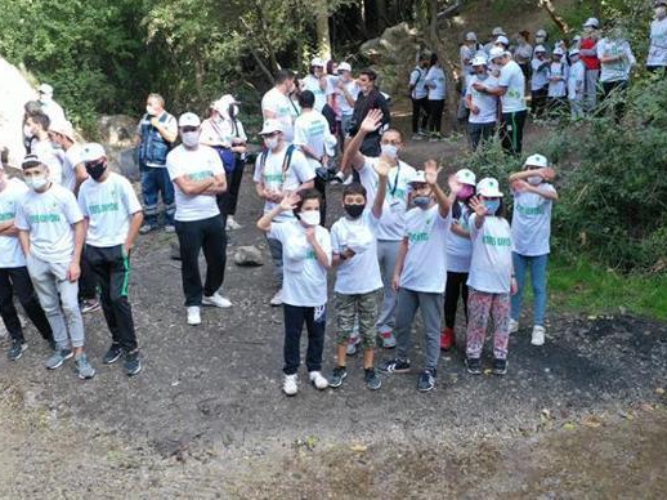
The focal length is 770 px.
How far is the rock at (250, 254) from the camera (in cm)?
897.7
